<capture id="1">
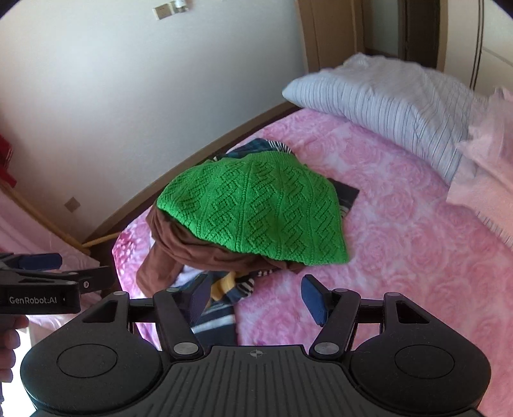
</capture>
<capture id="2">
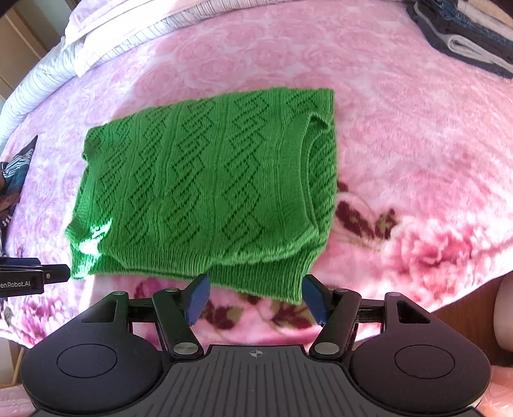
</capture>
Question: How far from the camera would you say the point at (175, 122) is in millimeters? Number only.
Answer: 297

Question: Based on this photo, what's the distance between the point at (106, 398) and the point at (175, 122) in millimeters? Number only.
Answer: 327

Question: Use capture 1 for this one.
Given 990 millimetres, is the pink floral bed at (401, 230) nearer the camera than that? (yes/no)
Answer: yes

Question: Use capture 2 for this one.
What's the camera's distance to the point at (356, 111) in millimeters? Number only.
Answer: 307

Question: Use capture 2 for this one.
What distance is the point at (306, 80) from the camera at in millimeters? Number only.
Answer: 345

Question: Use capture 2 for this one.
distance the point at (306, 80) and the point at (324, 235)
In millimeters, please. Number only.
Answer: 274

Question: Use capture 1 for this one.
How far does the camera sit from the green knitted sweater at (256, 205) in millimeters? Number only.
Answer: 467

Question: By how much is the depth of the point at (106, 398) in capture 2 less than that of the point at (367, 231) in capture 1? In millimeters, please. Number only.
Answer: 478

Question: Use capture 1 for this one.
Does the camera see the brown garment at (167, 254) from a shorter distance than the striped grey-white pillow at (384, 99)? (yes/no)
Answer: yes

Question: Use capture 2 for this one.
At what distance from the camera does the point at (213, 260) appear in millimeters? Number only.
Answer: 225

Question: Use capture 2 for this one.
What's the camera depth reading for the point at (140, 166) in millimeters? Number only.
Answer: 285

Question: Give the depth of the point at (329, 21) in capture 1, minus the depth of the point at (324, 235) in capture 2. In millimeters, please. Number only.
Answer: 1086

